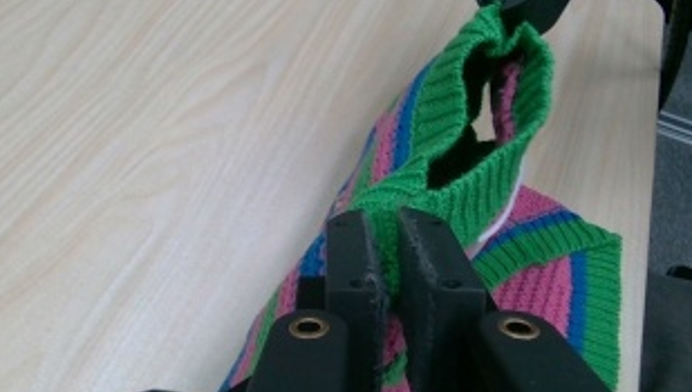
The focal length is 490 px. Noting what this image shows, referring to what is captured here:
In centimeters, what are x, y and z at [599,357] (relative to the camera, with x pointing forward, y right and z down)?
(21.2, 11.2, 7.2)

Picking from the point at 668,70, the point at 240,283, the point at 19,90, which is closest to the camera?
the point at 240,283

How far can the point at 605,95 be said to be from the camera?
0.315 m

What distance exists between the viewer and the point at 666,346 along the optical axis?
31.9 centimetres

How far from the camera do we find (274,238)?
0.235 meters

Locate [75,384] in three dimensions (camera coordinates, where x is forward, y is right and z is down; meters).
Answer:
(0.188, -0.108, 0.075)

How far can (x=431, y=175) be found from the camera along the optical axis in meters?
0.130

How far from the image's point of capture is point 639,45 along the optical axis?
349 millimetres

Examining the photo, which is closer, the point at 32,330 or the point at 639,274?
the point at 32,330

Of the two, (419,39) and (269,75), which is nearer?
(269,75)

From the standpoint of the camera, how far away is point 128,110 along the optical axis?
0.274m

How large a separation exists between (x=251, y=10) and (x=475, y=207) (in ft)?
0.856

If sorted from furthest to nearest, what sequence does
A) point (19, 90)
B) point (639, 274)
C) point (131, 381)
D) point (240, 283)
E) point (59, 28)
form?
point (59, 28)
point (19, 90)
point (639, 274)
point (240, 283)
point (131, 381)

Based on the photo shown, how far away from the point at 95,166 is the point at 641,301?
0.919 ft

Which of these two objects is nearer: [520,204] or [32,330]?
[32,330]

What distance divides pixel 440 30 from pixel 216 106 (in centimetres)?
16.2

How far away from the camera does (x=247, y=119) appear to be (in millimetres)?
277

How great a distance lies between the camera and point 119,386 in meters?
0.189

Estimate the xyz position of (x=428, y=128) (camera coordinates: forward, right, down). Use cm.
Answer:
(14.2, 2.4, -1.9)

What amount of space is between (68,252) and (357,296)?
19.8 cm

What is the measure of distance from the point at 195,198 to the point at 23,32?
0.565 ft

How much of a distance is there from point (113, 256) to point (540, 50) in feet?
0.641

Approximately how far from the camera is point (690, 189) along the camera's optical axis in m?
1.145
